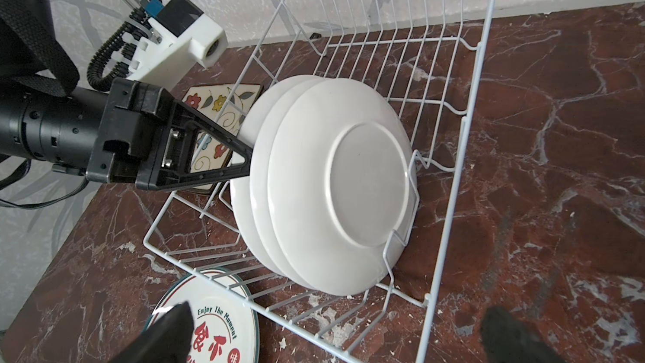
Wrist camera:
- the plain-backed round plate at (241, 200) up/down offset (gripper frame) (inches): down by 2.5
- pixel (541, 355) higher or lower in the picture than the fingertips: lower
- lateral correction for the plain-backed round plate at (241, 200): left
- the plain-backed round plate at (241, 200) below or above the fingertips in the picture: above
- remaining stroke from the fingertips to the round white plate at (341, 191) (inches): 5.9
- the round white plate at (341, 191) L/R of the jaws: right
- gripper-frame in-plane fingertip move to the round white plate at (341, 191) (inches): right by 0.4, down by 2.2
